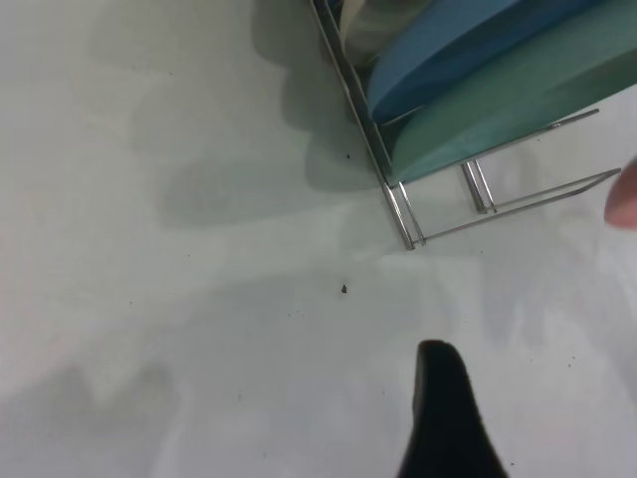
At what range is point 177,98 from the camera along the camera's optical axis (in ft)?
0.955

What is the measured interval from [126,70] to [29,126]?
0.053 metres

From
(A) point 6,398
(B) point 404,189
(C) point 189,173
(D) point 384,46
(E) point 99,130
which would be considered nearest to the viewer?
(A) point 6,398

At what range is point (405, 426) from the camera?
9.4 centimetres

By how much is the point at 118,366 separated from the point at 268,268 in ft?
0.282

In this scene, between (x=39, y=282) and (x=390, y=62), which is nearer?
(x=39, y=282)

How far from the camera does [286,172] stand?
0.322 m

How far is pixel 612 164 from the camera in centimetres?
56.5

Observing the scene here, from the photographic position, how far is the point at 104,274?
0.253m

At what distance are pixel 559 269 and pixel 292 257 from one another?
0.829 ft

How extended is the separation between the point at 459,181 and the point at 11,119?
0.898ft

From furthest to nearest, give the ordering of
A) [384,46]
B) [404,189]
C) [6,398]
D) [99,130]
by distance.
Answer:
[404,189]
[384,46]
[99,130]
[6,398]

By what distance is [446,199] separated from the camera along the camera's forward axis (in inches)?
15.76

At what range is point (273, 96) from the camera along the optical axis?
0.327m

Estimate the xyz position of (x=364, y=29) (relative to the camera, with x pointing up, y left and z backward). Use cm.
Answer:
(10.5, -1.9, -29.6)

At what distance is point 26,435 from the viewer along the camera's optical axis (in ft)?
0.737

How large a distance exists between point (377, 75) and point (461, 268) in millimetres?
156

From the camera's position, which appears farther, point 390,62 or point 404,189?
point 404,189

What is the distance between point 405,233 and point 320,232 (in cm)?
6.2

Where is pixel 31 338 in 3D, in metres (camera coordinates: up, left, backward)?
(-0.035, 0.111, -0.232)

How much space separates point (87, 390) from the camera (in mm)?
240

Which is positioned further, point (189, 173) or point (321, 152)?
point (321, 152)

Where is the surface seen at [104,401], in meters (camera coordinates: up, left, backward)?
(-0.062, 0.088, -0.244)
